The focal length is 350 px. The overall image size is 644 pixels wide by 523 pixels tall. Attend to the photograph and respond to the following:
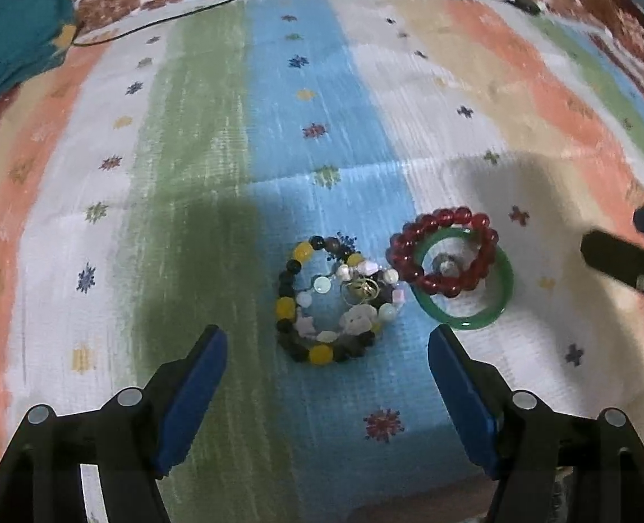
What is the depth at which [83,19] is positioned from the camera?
16.74 inches

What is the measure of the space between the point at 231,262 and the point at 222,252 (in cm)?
1.0

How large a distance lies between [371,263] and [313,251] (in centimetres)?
4.1

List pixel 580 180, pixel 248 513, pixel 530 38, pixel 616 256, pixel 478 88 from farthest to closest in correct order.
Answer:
pixel 530 38 > pixel 478 88 > pixel 580 180 > pixel 248 513 > pixel 616 256

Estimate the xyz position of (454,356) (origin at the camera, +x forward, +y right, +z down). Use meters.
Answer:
(0.098, 0.040, 0.029)

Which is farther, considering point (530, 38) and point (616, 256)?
point (530, 38)

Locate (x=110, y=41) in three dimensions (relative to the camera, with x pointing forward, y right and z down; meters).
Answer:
(0.377, -0.330, -0.334)

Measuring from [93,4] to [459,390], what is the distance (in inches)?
32.28

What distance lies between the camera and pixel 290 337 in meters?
0.20

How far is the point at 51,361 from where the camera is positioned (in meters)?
0.18

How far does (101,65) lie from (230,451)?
477mm

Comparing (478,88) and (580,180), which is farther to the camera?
(478,88)

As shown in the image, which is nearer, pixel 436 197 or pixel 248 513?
pixel 248 513

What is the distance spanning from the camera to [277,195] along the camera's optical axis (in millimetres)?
247

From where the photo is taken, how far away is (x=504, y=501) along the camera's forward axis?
0.05m

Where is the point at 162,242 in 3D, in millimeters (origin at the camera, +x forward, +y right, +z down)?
(226, -113, -13)

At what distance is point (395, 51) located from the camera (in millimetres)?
340

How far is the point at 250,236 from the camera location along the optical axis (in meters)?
0.23

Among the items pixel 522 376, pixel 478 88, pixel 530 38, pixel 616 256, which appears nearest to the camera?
pixel 616 256

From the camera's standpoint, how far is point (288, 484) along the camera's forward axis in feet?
0.52

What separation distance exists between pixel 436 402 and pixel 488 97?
0.999 ft

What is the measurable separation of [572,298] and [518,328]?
5.8cm

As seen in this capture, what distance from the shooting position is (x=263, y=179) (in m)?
0.25
